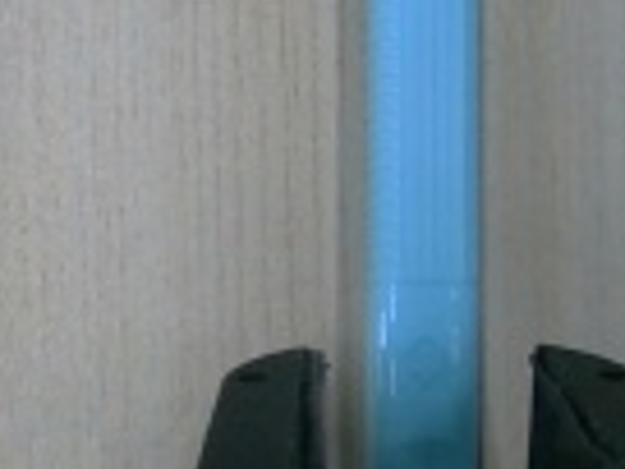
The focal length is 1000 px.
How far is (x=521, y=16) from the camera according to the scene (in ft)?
0.407

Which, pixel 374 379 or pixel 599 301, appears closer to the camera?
pixel 374 379

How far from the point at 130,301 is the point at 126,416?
1.4cm

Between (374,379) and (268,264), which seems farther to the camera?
(268,264)

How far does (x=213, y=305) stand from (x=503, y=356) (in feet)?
0.114

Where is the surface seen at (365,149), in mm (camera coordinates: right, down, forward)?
(6, -10, 120)

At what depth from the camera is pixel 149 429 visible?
0.118 meters

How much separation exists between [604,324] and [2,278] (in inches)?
2.86

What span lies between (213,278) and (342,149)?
0.072ft

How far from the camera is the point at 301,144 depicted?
122mm

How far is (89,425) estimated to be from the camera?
11.8 centimetres

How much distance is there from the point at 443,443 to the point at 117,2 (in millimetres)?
67

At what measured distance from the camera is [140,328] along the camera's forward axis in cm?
12.0

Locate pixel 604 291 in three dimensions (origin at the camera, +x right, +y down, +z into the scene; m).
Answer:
(0.035, 0.007, 0.120)

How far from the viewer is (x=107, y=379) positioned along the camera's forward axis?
0.119m

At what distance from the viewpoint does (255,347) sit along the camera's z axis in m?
0.120

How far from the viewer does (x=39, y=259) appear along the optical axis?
0.397 feet

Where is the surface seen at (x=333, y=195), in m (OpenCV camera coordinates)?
(0.003, -0.004, 0.121)

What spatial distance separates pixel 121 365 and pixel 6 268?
0.018 m

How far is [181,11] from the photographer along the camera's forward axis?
0.408 feet
